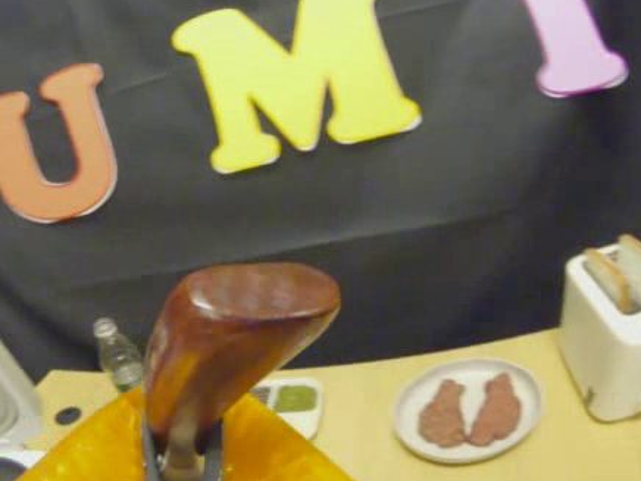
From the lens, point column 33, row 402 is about 15.1 inches away.
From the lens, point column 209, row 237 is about 31.9 inches away.
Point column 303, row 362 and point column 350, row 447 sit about 12.2 inches from each other.
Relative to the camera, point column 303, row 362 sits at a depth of 34.6 inches.
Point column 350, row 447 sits 22.9 inches from the camera.
